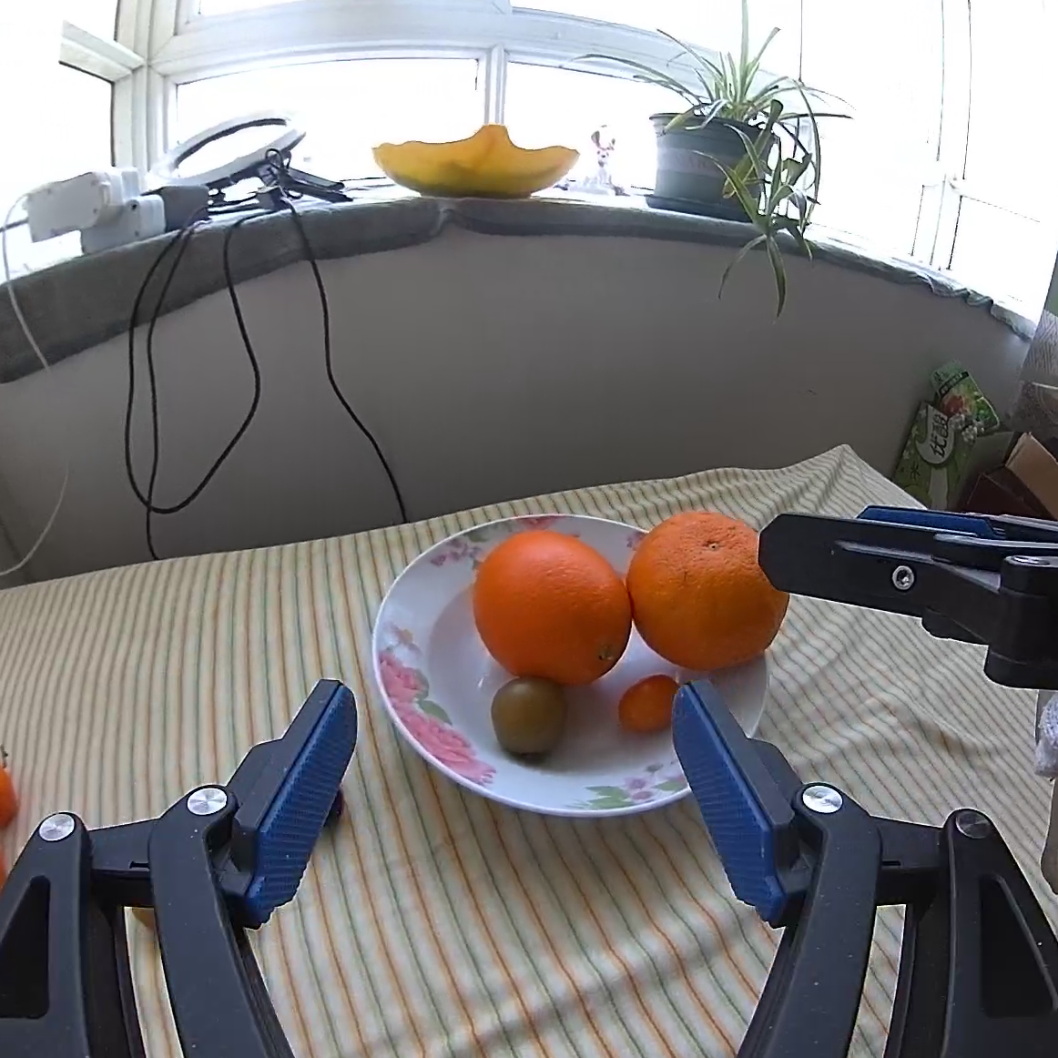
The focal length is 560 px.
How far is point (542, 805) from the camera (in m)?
0.179
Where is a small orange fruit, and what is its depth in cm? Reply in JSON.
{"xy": [644, 710], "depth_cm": 22.8}
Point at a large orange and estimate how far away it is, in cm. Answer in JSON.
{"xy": [553, 608], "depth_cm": 22.0}
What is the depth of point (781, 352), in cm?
55.9
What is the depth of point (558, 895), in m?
0.177
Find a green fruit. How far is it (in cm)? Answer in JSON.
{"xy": [527, 710], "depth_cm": 21.4}
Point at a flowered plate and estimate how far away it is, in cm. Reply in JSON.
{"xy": [436, 674], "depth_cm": 24.3}
